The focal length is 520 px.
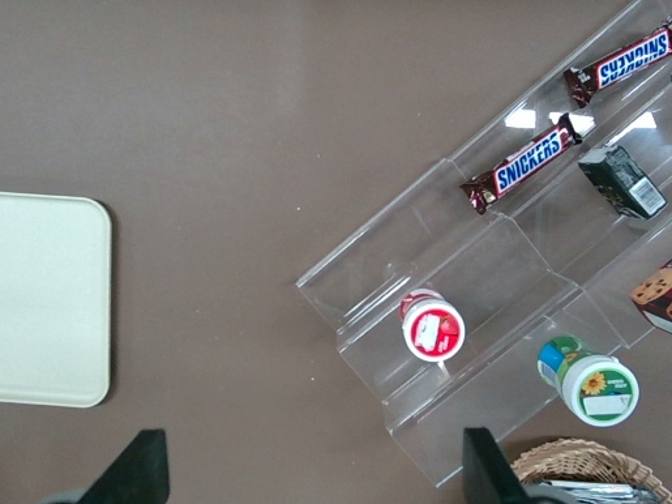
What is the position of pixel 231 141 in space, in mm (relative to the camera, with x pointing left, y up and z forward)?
(120, 127, 602)

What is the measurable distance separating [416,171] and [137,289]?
36.1 centimetres

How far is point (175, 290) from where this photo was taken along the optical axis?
629 millimetres

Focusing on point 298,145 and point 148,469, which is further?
point 298,145

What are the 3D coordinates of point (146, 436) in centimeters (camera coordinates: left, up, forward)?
(4.8, -4.7, 13.2)

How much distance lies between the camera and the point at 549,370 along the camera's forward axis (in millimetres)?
420

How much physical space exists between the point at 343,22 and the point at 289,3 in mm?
64

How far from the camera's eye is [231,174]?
607 mm

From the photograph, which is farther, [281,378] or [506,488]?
[281,378]

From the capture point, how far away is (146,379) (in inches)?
25.37

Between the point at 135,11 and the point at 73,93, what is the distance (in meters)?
0.12

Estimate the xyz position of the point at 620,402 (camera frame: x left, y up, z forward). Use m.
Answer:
(-0.203, -0.108, 0.366)

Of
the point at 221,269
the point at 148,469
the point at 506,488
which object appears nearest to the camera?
the point at 506,488

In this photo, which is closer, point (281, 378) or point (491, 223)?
point (491, 223)

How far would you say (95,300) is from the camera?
25.00 inches

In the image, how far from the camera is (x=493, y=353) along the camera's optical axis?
0.52 m

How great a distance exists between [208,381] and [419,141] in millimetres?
384

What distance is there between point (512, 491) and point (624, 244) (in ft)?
1.80

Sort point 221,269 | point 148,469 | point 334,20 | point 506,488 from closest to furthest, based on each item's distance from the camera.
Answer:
point 506,488
point 148,469
point 334,20
point 221,269

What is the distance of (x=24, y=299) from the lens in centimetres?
64.4

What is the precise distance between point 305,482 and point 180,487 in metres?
0.16

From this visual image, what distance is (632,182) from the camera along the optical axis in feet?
1.57

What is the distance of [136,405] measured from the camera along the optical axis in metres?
0.65
